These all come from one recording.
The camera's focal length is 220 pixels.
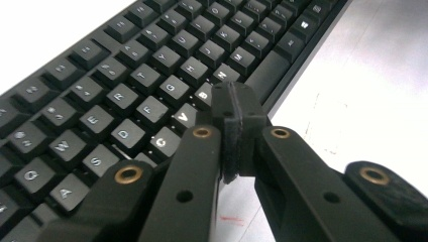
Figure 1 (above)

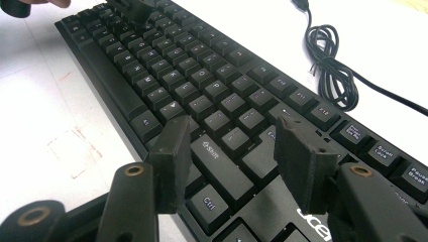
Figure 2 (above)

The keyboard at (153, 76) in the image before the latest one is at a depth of 0.133 m.
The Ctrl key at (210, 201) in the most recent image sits 0.120 m from the camera.
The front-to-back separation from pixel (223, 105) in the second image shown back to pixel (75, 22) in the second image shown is 0.086 m.
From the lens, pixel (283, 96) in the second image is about 0.163 m away.
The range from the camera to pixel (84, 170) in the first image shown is 0.113 m.
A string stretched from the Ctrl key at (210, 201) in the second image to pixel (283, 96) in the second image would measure 0.093 m.
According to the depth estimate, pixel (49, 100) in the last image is 0.197 m from the camera.
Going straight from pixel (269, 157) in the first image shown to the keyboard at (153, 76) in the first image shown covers 0.091 m.
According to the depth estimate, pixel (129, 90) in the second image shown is 0.174 m from the camera.
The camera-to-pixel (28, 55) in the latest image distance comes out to 0.237 m.
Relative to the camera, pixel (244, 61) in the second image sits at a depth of 0.188 m.
